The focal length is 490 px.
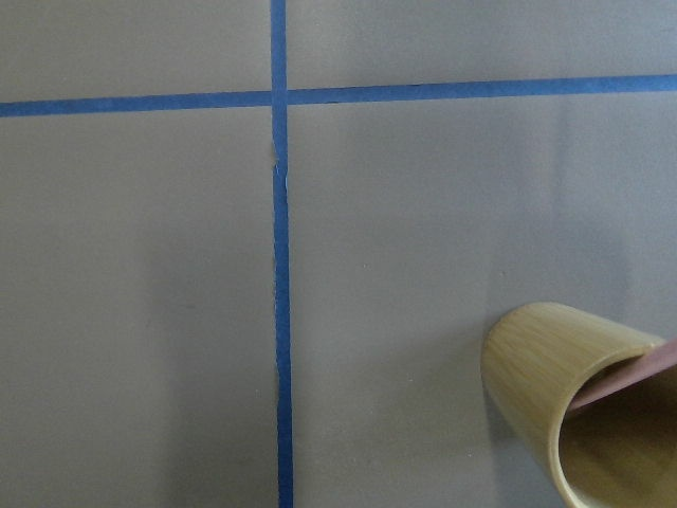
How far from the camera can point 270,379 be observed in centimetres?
32.8

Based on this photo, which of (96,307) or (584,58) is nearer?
(584,58)

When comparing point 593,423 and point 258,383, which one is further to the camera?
point 258,383

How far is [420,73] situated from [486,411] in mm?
225

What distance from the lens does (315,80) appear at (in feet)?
1.059

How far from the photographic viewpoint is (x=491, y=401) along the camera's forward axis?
319 mm

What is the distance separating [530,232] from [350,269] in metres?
0.119

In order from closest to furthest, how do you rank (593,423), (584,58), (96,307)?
(593,423) → (584,58) → (96,307)

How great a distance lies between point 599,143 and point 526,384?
17.4cm

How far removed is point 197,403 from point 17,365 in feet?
0.426

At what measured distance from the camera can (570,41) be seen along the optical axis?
312mm

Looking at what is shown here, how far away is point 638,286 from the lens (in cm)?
31.3

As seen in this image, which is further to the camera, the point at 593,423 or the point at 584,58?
the point at 584,58

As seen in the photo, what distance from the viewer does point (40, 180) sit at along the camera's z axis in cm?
33.5

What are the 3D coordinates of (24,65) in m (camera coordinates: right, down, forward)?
(-0.217, -0.129, 0.335)

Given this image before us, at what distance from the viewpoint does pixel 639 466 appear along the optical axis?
0.787 feet

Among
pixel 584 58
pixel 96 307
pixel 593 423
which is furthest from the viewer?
pixel 96 307

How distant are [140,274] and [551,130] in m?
0.288

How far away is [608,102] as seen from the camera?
312 millimetres

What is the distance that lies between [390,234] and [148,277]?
0.546 ft

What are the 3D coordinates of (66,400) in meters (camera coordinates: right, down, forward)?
(-0.189, 0.102, 0.337)

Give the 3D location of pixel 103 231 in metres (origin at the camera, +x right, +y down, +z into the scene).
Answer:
(-0.161, -0.014, 0.333)

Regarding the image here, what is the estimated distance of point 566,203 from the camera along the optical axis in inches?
12.38
